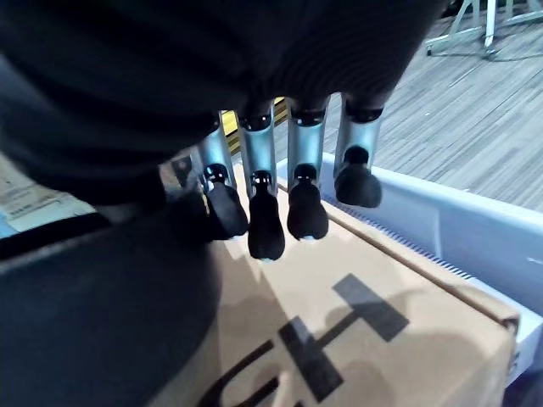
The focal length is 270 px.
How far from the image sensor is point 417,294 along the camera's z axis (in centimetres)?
13.6

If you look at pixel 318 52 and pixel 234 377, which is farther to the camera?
pixel 234 377

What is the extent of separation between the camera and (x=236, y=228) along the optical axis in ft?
0.344

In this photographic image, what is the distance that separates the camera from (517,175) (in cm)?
77.3

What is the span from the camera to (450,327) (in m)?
0.121

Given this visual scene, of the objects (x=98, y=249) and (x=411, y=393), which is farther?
(x=411, y=393)

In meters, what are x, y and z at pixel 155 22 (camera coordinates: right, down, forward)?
(-0.017, -0.032, 0.044)

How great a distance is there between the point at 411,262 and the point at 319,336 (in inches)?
2.56

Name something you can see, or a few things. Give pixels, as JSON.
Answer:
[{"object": "cardboard", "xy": [383, 322]}]

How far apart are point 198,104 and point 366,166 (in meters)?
0.075

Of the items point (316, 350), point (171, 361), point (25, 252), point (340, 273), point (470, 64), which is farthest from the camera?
point (470, 64)

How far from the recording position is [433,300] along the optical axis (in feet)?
0.429

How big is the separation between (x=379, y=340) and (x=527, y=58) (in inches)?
66.90

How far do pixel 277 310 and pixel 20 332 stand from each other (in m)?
0.115

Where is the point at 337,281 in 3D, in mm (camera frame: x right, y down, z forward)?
(46, 38, 157)

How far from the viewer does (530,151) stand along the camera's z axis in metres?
0.811

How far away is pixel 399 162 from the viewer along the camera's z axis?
1006 mm

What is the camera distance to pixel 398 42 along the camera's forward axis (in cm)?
6.4
